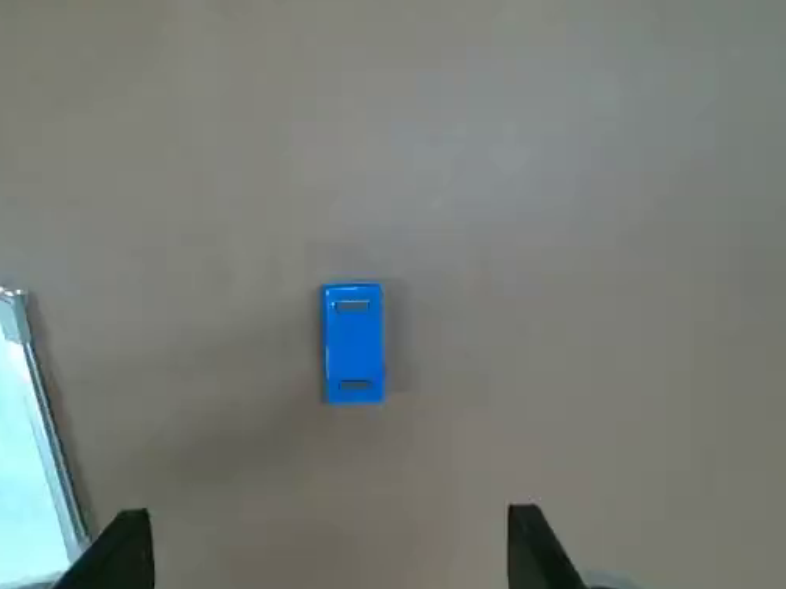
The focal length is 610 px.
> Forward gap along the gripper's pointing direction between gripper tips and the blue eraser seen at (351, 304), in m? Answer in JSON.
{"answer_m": 0.385}
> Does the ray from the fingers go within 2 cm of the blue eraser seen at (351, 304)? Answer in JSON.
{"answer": true}
